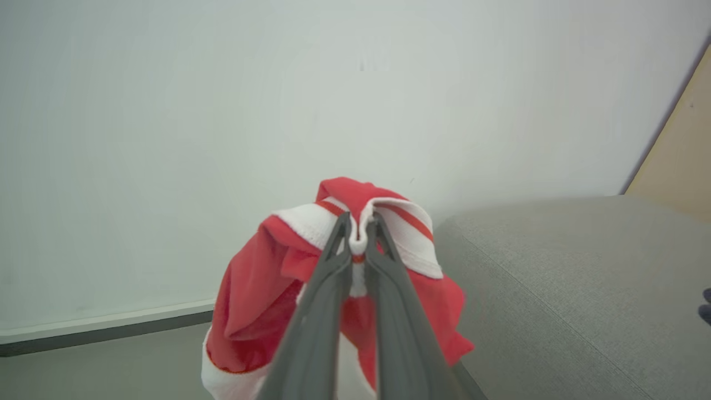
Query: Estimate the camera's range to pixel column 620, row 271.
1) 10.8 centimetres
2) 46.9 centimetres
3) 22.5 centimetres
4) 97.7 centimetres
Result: 2
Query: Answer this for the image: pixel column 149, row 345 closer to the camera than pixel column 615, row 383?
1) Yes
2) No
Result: 2
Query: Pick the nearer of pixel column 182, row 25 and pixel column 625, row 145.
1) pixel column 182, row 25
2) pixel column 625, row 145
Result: 1
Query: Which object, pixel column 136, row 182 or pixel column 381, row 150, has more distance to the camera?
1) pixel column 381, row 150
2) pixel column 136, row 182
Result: 1
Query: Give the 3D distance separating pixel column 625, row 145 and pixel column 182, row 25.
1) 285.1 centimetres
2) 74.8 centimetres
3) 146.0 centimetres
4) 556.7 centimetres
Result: 3
